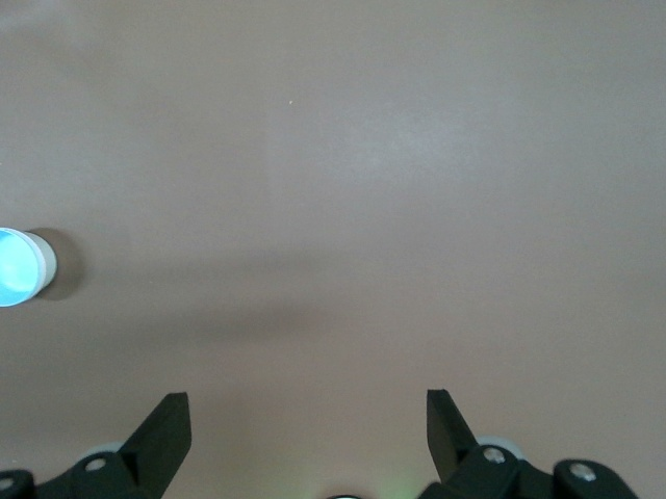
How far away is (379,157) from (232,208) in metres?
0.25

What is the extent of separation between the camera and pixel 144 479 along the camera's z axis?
0.376 feet

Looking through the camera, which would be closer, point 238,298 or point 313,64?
point 313,64

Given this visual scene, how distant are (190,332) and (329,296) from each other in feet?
0.80

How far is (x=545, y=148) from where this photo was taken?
24.87 inches

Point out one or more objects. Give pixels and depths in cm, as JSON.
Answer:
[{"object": "bowl", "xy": [22, 268], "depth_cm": 63.5}]

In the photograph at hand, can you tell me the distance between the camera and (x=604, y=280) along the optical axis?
66.1cm

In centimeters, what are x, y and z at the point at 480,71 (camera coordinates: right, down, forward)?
(22.3, -27.7, 61.6)

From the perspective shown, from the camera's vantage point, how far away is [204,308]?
2.220 ft

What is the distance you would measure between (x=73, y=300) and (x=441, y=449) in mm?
730

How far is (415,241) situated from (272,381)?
0.34 meters

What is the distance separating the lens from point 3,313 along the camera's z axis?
683mm

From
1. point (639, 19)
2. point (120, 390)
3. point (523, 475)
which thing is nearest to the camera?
point (523, 475)

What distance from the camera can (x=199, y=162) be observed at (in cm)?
64.2

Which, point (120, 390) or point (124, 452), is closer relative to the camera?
point (124, 452)

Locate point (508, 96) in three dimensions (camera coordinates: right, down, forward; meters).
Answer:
(0.268, -0.241, 0.621)

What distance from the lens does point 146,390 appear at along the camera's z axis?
701 millimetres

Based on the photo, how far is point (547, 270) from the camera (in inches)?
26.00
